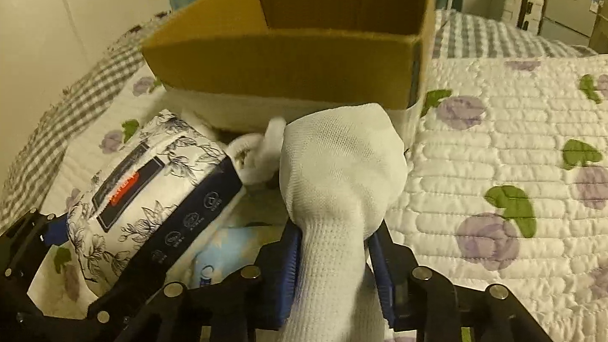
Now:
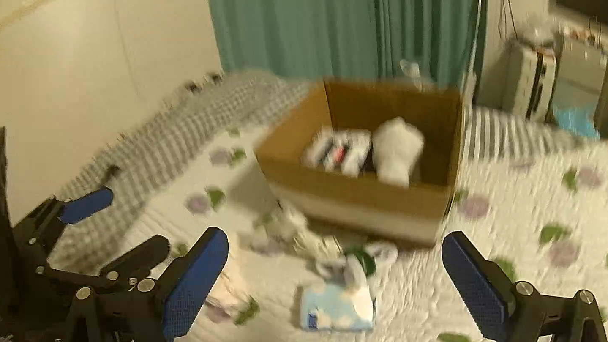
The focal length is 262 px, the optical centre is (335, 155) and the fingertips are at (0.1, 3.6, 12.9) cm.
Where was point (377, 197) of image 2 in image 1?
[305, 71]
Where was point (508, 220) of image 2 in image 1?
[514, 131]
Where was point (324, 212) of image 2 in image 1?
[235, 119]
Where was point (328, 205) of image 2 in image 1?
[238, 103]
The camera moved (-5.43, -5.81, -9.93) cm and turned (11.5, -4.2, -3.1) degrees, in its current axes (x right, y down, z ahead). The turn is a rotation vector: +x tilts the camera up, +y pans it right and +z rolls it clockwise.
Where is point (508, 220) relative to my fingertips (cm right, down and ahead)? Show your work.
Match in image 1: (514, 131)
Lens distortion: too large to triangulate
Depth ≈ 27.1 cm
Right of the camera ≈ 22.0 cm
Down from the camera ≈ 8.2 cm
From the fingertips = (right, down, depth) − fingertips = (22.0, 8.2, 27.1) − (0.1, 3.6, 12.9) = (21.9, 4.6, 14.2) cm
Between the fingers? no
